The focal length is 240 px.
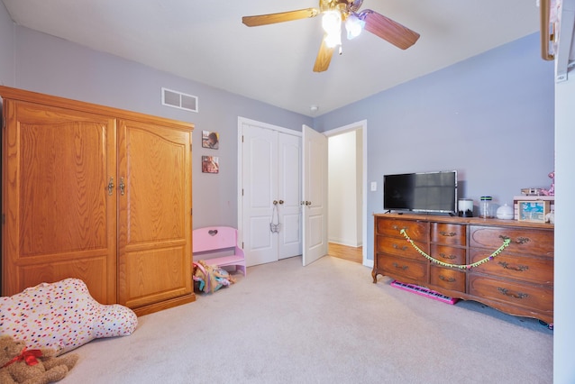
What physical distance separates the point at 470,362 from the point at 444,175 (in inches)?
65.1

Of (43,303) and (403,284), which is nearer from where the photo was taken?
(43,303)

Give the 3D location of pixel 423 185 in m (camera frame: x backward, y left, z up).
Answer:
(-2.59, -1.50, 0.07)

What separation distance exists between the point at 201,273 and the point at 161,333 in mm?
779

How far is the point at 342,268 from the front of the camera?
329 cm

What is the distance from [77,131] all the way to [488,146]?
363 centimetres

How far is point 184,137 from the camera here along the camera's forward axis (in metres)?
2.24

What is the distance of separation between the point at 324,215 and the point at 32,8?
383 cm

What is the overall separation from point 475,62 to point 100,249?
388 centimetres

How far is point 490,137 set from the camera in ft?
7.66

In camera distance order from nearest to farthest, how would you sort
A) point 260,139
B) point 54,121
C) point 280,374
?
point 280,374 → point 54,121 → point 260,139

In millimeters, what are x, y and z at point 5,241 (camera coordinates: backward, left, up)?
(-1546, 1847, -323)

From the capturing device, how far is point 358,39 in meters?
2.15

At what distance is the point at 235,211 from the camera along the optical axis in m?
3.30

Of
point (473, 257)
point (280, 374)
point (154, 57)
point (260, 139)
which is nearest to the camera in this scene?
point (280, 374)

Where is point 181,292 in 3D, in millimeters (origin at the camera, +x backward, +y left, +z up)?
(-2221, 997, -948)

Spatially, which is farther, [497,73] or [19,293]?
[497,73]

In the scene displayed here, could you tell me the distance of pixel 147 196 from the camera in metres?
2.04

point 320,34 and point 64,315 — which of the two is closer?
point 64,315

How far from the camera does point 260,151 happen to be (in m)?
3.55

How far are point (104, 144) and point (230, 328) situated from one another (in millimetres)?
1738

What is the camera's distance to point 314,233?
3.67 m

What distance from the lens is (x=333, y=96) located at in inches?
133
